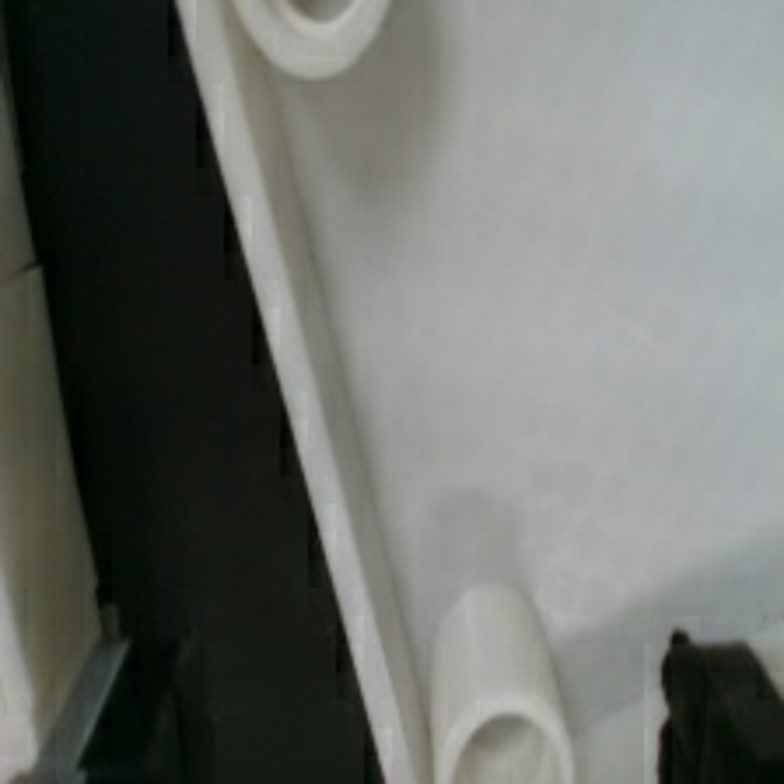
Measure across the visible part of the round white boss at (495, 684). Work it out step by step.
Real size ≈ 2.9 cm
Endpoints: (432, 684), (554, 684)
Size in the image = 554 - 432 = 122 px
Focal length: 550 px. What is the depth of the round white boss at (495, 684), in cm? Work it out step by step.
Depth = focal length × real size / size in the image = 550 × 2.9 / 122 = 13.1 cm
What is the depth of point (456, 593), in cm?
14.6
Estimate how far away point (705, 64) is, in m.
0.126
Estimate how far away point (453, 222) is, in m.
0.131
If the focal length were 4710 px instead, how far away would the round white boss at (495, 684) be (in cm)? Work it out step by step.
Depth = focal length × real size / size in the image = 4710 × 2.9 / 122 = 112.0 cm
